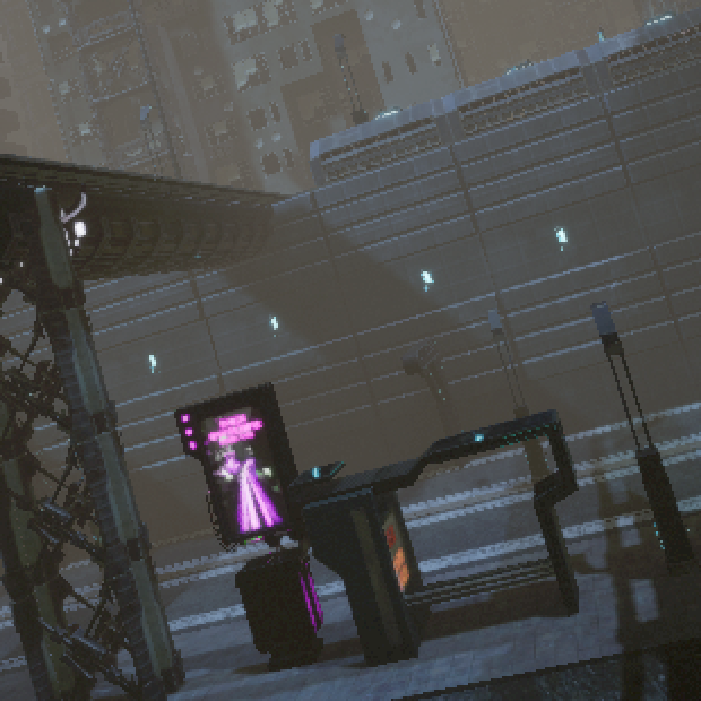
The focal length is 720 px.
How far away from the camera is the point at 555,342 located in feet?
89.2

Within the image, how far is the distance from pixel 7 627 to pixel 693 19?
32.8 meters

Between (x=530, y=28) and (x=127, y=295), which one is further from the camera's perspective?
(x=530, y=28)

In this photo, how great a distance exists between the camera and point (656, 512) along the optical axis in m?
15.2

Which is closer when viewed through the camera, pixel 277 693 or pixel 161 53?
pixel 277 693

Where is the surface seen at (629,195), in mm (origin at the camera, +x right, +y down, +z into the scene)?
(10531, -5828, 25706)

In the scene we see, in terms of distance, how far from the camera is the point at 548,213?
87.5 feet

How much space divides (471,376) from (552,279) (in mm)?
4917

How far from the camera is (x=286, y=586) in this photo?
17462mm

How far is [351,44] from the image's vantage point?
4590 centimetres

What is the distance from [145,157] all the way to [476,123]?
2422 centimetres

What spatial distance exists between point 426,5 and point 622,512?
105 ft

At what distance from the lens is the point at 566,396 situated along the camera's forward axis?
27628 millimetres

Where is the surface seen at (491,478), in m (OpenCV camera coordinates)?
(5.01, 4.20, 25.92)

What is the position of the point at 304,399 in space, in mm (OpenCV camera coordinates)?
(-1721, 1697, 30451)

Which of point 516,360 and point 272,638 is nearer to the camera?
point 272,638

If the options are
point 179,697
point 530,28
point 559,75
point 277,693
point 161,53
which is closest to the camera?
point 277,693

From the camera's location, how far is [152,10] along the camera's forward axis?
45719 mm

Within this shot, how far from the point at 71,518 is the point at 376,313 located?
14.4m

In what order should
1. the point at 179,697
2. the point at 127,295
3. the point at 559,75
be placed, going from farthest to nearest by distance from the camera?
the point at 127,295 → the point at 559,75 → the point at 179,697

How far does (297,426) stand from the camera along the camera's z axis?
101 ft

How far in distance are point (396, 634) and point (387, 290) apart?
15.1m

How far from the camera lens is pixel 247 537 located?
17.6 meters
